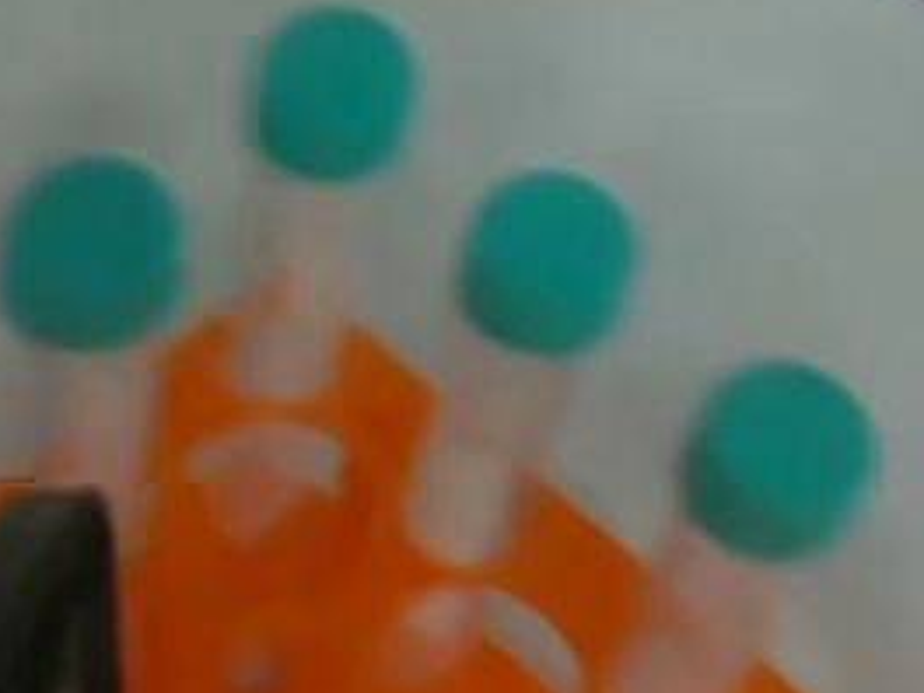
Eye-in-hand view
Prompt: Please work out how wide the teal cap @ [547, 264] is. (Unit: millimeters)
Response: 19 millimeters

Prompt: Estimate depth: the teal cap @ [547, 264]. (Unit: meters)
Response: 0.238 meters

